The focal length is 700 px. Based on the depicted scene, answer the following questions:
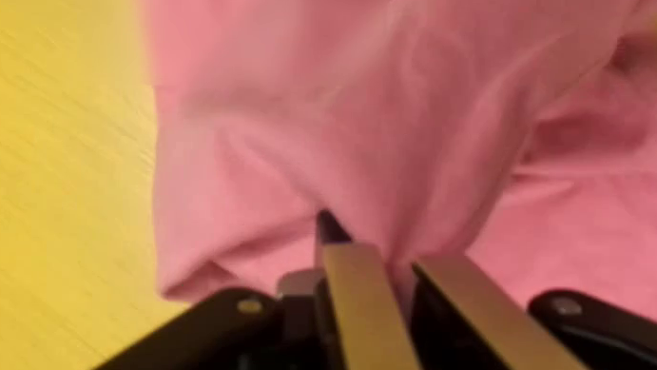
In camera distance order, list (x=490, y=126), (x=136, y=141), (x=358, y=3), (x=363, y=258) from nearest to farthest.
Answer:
(x=363, y=258) → (x=490, y=126) → (x=358, y=3) → (x=136, y=141)

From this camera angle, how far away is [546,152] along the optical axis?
0.830 feet

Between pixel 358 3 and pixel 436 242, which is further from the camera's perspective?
pixel 358 3

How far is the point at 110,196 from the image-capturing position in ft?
1.153

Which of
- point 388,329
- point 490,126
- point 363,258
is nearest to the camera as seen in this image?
point 388,329

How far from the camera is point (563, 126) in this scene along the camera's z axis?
251mm

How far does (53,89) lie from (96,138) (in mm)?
38

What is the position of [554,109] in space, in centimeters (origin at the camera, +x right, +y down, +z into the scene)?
(7.6, -2.6, 25.1)

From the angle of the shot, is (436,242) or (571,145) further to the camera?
(571,145)

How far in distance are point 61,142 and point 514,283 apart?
0.236 meters

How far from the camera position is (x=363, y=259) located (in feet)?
0.441

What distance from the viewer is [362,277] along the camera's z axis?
0.415ft

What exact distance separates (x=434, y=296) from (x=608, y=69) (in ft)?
0.486

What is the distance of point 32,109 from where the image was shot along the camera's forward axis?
36.4 centimetres

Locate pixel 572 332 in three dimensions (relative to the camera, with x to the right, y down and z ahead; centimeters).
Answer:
(4.0, 2.4, 12.3)

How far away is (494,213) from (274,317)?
0.168m

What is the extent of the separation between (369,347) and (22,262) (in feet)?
1.115

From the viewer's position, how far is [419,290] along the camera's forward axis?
139 mm

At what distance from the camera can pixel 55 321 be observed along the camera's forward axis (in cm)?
38.4

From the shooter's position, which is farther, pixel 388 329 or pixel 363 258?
pixel 363 258

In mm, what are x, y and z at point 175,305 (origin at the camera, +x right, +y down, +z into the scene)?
(-77, 61, 346)

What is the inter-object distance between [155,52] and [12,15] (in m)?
0.104

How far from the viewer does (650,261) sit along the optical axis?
0.255 metres
